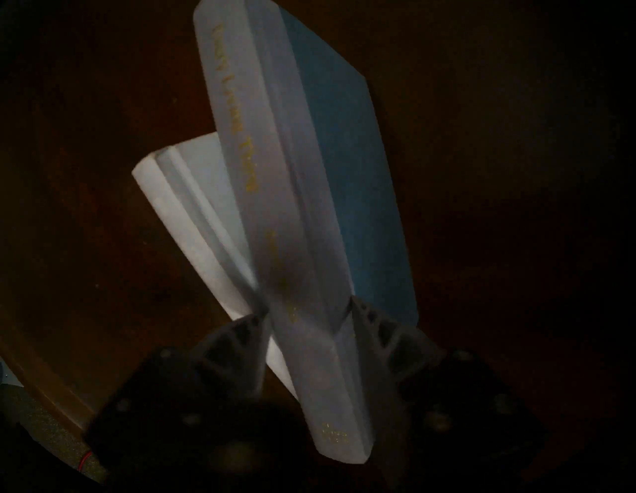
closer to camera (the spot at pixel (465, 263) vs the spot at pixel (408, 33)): the spot at pixel (408, 33)
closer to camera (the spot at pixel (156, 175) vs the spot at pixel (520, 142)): the spot at pixel (156, 175)
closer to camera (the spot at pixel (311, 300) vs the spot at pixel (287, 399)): the spot at pixel (311, 300)
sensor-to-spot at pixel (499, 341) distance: 20.2 cm
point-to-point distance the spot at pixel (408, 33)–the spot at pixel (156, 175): 22.9 cm
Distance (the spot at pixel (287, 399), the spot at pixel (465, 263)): 24.1 cm
